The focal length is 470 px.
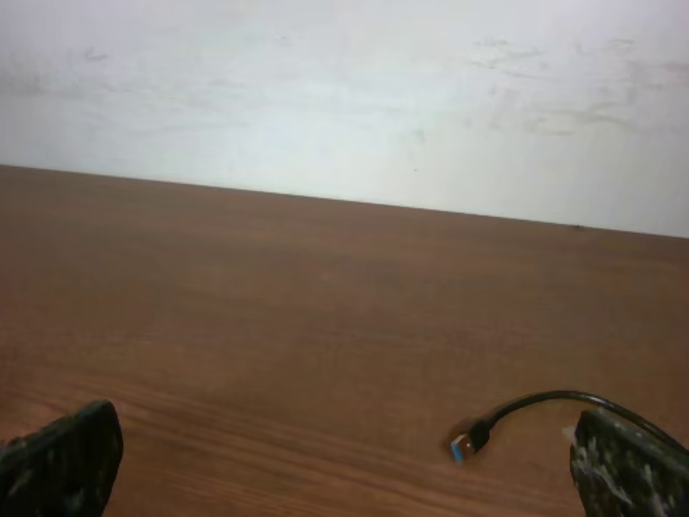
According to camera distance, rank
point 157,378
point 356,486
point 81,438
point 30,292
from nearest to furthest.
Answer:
point 81,438 → point 356,486 → point 157,378 → point 30,292

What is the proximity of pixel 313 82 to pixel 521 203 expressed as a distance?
1.006 ft

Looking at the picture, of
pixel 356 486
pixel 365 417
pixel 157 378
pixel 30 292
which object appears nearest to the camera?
pixel 356 486

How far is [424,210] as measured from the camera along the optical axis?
62.3 cm

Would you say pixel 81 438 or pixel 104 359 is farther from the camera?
pixel 104 359

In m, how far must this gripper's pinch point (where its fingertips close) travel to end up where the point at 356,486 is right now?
0.203

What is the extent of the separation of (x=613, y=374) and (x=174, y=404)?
32.7cm

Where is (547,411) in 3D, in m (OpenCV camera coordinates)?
(0.142, 0.107, 0.322)

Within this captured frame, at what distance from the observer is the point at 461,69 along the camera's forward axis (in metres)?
0.539

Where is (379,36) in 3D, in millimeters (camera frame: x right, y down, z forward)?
(41, -260, 544)

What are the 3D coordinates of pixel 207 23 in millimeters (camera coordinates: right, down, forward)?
(-173, -296, 586)

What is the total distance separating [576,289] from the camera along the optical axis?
1.498 feet

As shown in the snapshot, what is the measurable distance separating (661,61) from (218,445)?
56.4cm

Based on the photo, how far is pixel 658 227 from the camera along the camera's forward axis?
566 mm

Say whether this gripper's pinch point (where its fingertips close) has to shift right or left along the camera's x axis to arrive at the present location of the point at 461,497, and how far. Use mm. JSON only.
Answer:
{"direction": "right", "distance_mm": 66}

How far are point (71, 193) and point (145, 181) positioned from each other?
0.101 m

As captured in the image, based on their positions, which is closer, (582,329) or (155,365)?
(155,365)

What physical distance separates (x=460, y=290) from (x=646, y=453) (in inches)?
15.25

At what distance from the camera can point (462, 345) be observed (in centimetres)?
38.3

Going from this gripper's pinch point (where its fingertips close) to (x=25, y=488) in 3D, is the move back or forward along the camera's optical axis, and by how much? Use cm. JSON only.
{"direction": "back", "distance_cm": 2.7}

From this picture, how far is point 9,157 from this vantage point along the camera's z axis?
767 mm

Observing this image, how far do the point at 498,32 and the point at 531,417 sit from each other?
0.412 meters

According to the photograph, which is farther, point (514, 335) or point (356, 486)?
point (514, 335)

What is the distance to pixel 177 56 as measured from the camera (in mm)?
616

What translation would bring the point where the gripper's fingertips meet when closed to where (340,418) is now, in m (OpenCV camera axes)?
(-0.003, 0.074, 0.221)

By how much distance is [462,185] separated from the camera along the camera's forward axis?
1.980 feet

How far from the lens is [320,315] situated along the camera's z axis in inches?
16.44
